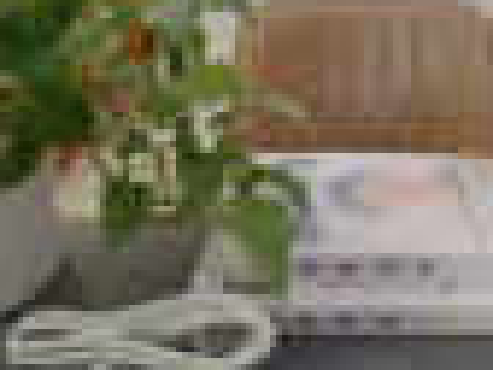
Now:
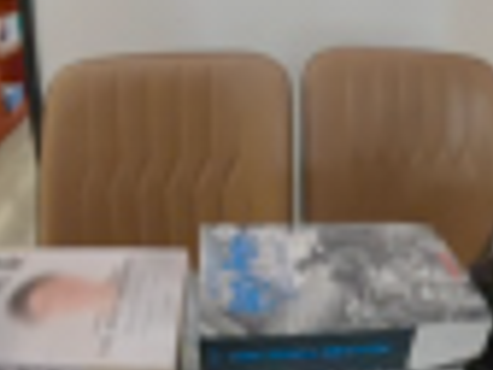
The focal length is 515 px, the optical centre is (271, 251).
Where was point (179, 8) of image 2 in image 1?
out of view
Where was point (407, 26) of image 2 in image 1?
out of view
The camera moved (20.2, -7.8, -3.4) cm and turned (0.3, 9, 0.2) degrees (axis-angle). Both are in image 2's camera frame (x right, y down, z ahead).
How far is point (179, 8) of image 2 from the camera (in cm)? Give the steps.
Same point in image 1: out of view, so can't triangulate
Depth ≈ 119.4 cm
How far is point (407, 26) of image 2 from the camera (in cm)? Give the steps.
Same point in image 1: out of view, so can't triangulate
Depth ≈ 124.7 cm
